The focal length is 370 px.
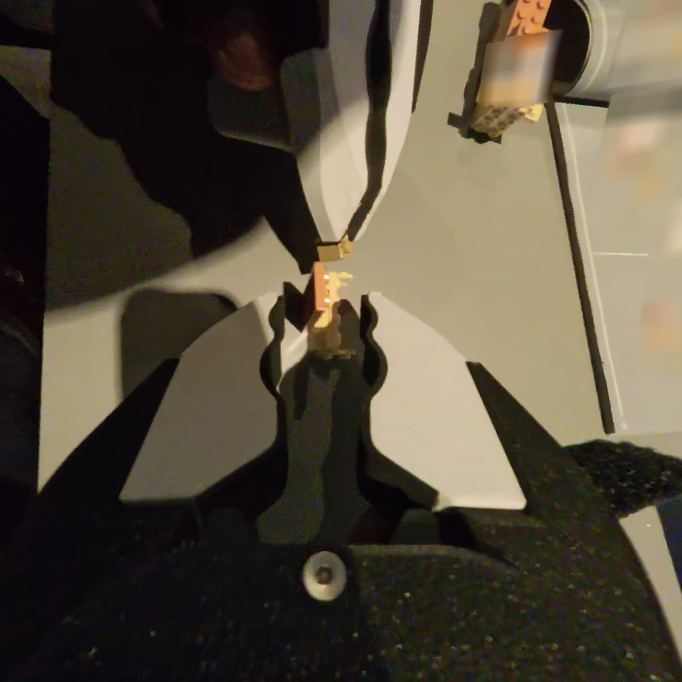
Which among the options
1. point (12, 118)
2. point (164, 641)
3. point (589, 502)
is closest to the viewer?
point (164, 641)

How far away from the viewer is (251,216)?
0.543ft

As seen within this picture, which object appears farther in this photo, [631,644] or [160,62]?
[160,62]

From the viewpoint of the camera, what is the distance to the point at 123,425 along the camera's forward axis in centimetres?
7.4

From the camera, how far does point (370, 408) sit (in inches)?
3.22

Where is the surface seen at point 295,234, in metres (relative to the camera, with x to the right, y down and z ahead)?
(-0.022, -0.050, 0.169)

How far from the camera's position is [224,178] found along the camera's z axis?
165 mm

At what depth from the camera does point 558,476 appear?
7.1 cm

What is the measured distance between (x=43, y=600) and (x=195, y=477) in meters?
0.024

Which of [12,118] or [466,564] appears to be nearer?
[466,564]

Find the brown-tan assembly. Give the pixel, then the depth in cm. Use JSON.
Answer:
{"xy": [324, 307], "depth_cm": 14.0}

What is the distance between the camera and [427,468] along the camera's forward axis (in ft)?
0.231

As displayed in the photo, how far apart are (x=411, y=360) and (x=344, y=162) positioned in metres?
0.064

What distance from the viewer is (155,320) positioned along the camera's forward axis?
15.0 cm

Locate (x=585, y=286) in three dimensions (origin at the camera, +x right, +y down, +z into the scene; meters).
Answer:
(0.127, -0.029, 0.197)

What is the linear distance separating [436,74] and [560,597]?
23.6cm

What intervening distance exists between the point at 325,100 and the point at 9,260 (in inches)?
5.26

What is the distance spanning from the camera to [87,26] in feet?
0.523
